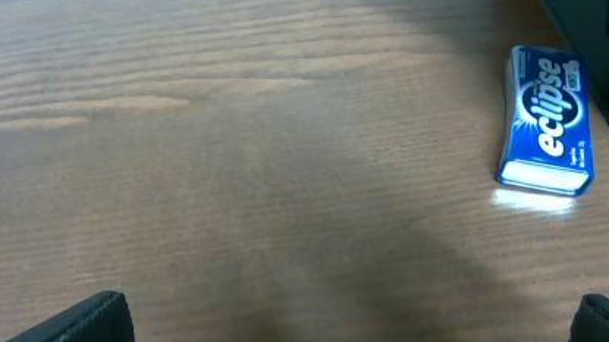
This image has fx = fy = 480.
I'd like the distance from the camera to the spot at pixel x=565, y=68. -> 23.0 cm
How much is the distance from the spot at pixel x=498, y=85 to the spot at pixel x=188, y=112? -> 18.0 cm
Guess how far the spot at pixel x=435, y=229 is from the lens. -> 21.9 cm
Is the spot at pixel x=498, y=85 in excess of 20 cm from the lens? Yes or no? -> yes
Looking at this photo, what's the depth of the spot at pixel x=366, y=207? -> 23.1 cm
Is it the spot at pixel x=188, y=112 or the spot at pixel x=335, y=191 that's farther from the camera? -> the spot at pixel x=188, y=112
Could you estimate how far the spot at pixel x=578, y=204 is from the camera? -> 21.5 cm
